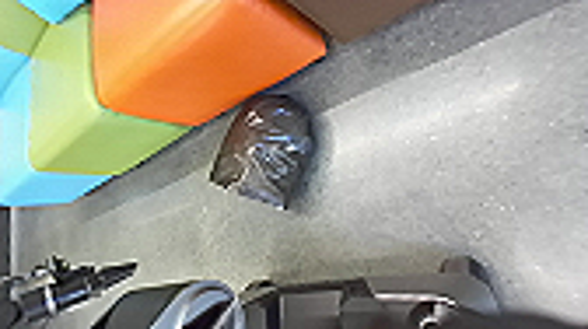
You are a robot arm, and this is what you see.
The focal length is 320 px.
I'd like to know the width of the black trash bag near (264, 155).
About 23 centimetres across.
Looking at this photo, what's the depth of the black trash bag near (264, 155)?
Close to 86 centimetres.
